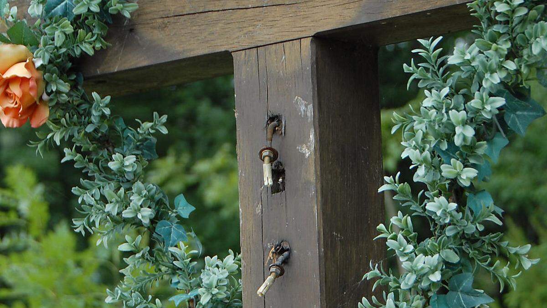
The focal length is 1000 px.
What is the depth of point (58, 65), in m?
1.460
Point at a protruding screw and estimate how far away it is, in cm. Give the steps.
Location: (267, 164)
Opposite edges: (268, 147), (268, 185)
Size in the image = 185 - 147 = 38 px
Real size ≈ 4.9 cm
Depth = focal length × real size / size in the image = 1000 × 4.9 / 38 = 128.9 cm
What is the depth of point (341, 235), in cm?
126.0
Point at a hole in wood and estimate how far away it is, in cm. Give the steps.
Location: (278, 178)
Opposite edges: (278, 161), (278, 193)
Size in the image = 193 - 161 = 32 px
Real size ≈ 4.1 cm
Depth = focal length × real size / size in the image = 1000 × 4.1 / 32 = 128.1 cm
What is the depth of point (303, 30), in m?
1.269
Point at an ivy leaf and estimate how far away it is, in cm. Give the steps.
Location: (465, 292)
Opposite edges: (448, 285), (491, 302)
Size in the image = √((491 - 448)² + (302 - 285)²) = 46 px
Real size ≈ 5.3 cm
Depth = focal length × real size / size in the image = 1000 × 5.3 / 46 = 115.2 cm
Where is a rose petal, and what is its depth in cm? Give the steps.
Location: (35, 79)
Opposite edges: (29, 59), (40, 95)
Size in the image = √((40 - 29)² + (95 - 59)²) = 38 px
Real size ≈ 5.5 cm
Depth = focal length × real size / size in the image = 1000 × 5.5 / 38 = 144.7 cm
